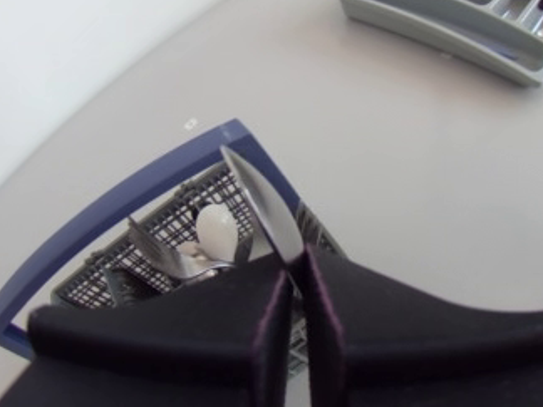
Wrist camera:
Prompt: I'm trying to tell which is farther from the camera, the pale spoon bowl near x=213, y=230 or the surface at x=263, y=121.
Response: the surface at x=263, y=121

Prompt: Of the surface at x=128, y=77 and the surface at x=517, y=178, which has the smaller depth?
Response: the surface at x=517, y=178

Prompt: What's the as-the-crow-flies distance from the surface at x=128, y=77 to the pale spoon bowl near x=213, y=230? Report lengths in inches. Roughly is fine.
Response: 22 inches

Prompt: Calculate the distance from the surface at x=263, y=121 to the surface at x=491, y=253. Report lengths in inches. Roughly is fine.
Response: 13 inches

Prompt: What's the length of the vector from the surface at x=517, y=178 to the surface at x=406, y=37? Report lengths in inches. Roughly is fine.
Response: 11 inches

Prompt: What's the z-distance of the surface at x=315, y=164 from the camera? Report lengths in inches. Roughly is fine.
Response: 17 inches

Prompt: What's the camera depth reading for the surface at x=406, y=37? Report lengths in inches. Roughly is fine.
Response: 19 inches

